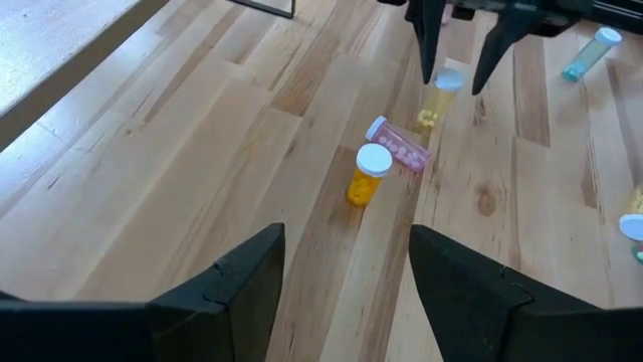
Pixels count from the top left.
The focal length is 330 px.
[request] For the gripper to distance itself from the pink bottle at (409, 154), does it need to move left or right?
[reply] Left
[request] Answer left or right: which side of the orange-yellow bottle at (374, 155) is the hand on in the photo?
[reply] Left
